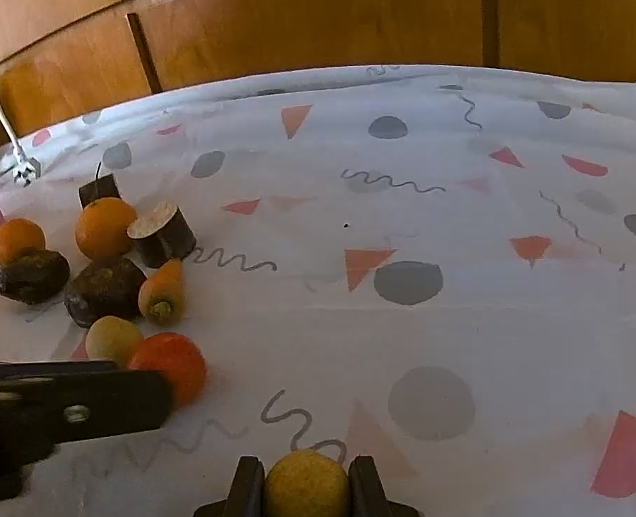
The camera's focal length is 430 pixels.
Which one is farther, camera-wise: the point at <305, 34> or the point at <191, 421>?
point at <305, 34>
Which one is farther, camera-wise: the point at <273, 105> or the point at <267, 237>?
point at <273, 105>
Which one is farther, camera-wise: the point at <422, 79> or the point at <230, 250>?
point at <422, 79>
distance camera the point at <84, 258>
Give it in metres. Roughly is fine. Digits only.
0.25
